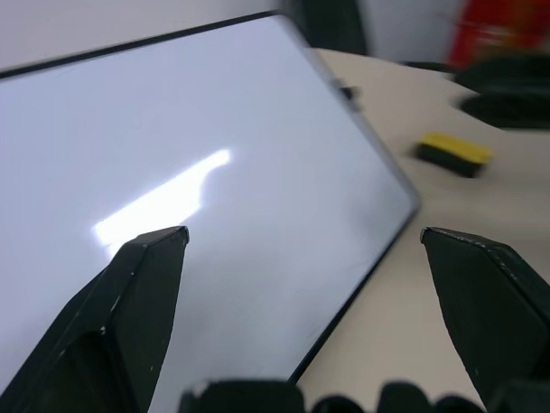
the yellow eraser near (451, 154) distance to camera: 0.346m.
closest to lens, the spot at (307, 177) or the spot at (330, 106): The spot at (307, 177).
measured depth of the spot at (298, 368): 0.182m.
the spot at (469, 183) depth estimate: 0.338m.
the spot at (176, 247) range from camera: 0.096m.
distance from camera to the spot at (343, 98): 0.291m.
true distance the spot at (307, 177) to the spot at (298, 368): 0.116m.
